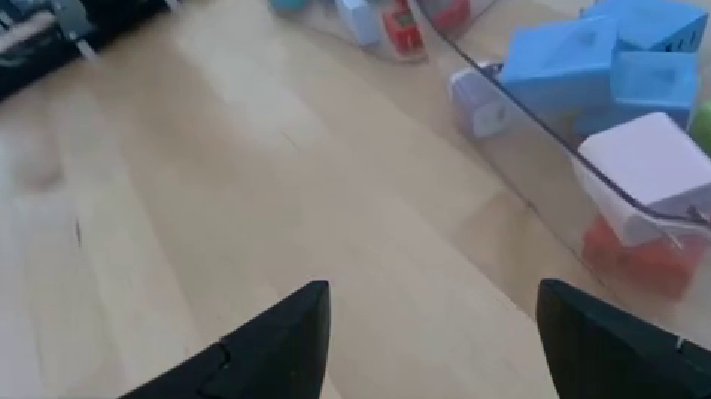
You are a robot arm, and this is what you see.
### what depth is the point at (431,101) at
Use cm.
Approx. 34.2 cm.

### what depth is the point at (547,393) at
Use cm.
Approx. 20.3 cm.

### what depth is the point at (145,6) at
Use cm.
Approx. 57.1 cm.

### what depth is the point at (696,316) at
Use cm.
Approx. 20.1 cm.

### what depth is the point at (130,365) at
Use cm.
Approx. 28.6 cm.

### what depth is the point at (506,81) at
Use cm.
Approx. 25.5 cm.

